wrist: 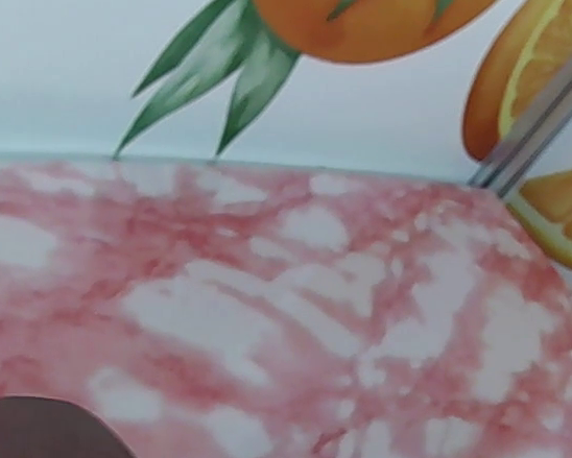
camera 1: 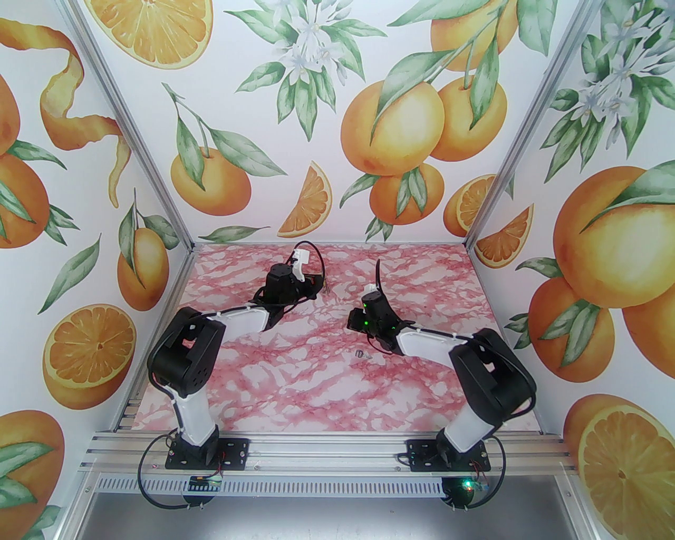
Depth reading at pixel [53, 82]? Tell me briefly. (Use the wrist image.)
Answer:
Approximately 38.4 centimetres.
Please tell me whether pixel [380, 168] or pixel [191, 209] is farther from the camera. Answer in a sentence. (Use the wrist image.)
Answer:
Pixel [380, 168] is the more distant one.
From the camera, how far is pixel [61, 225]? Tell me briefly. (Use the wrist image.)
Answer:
35.1 centimetres.
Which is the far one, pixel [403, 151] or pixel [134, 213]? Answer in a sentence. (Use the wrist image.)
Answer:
I'd go with pixel [403, 151].
